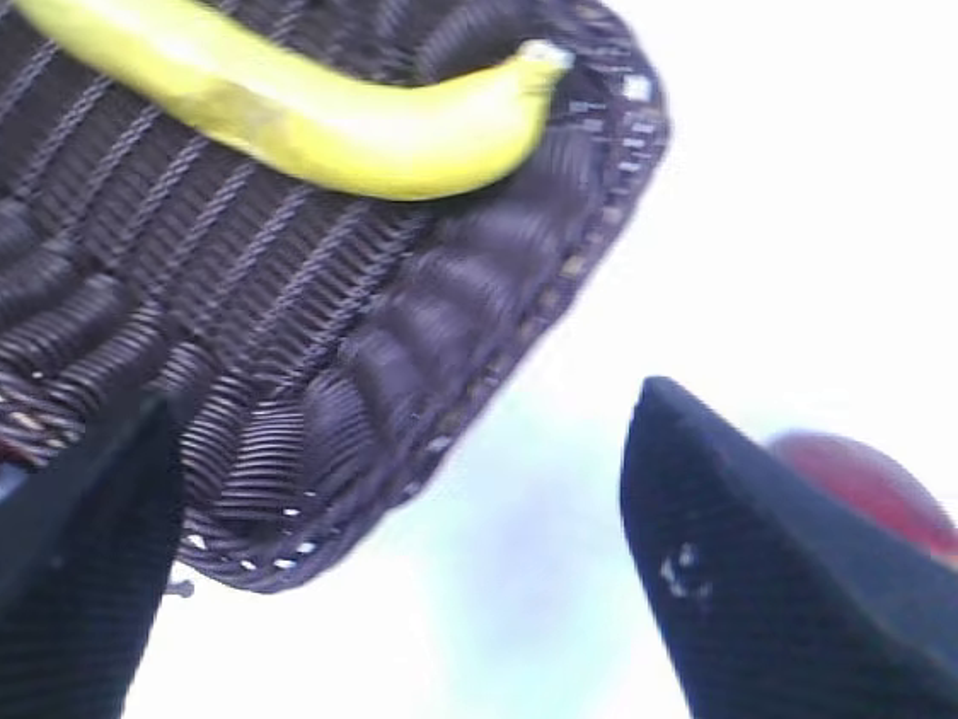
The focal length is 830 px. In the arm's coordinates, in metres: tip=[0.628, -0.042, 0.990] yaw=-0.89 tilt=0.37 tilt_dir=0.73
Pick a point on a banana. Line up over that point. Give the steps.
Banana: pixel (295, 91)
Going straight down, the gripper lands at: (407, 340)
Error right in the image ≈ -0.034 m
Error up in the image ≈ 0.075 m
Image right, in the arm's axes = (cos(yaw), sin(yaw)) = (cos(-0.89), sin(-0.89)) = (0.629, -0.777)
Image up, in the arm's axes = (-sin(yaw), cos(yaw)) = (0.777, 0.629)
Move = error right · image right + error up · image up = -0.034 · (0.629, -0.777) + 0.075 · (0.777, 0.629) = (0.037, 0.074) m
Target = tip + move = (0.628, -0.042) + (0.037, 0.074) = (0.665, 0.032) m
Length of the move = √(0.037² + 0.074²) = 0.083 m
Lined up before moving (within 0.02 m)? 0.083 ≥ 0.02, so no
